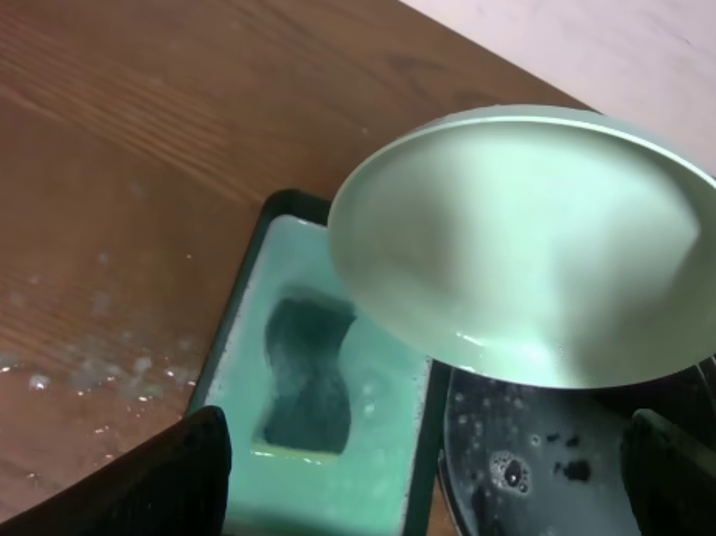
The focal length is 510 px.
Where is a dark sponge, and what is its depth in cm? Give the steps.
Location: (309, 373)
Endpoints: (304, 451), (311, 299)
Span in the image = √((311 − 304)² + (451 − 299)²) = 152 px
True span ≈ 12.3 cm
Distance = focal length × true span ÷ span in the image = 510 × 12.3 ÷ 152 = 41.3 cm
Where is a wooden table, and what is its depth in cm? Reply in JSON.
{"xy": [67, 365], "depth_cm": 35.8}
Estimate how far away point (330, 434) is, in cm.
39.9
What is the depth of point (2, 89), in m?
0.41
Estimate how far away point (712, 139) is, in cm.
66.0
